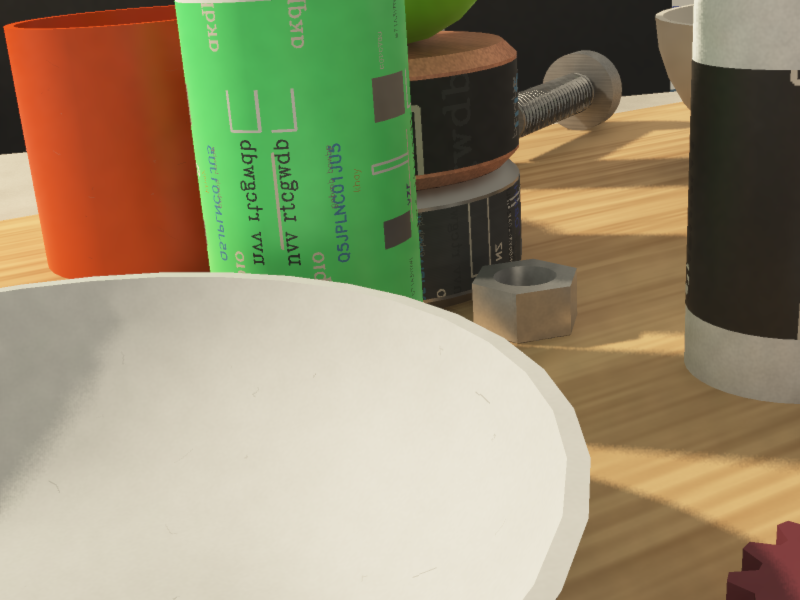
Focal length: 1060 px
I need the actual distance from the bolt at (571, 94) to the nut at (526, 303), not the on-screen one. [centimeters] Digits only.
Answer: 25.3
I want the one farther from the camera, the surface at (336, 355) or the mug at (110, 142).
Answer: mug at (110, 142)
From the camera, how far is the nut at (526, 303)? [centimeters] Digits only.
Answer: 26.8
